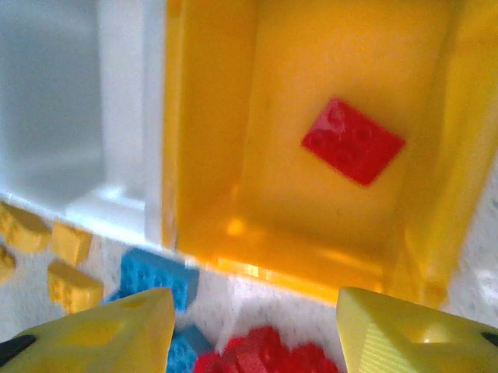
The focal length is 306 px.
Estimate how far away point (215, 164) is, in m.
0.17
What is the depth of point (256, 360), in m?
0.21
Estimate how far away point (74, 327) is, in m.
0.07
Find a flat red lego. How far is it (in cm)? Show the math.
Position in the image: (354, 142)
Endpoints: (317, 120), (386, 166)
Span in pixels = √((386 − 317)² + (166 − 120)²) = 83 px
Actual span ≈ 4.6 cm
Depth = focal length × actual span ÷ span in pixels = 306 × 4.6 ÷ 83 = 17.0 cm
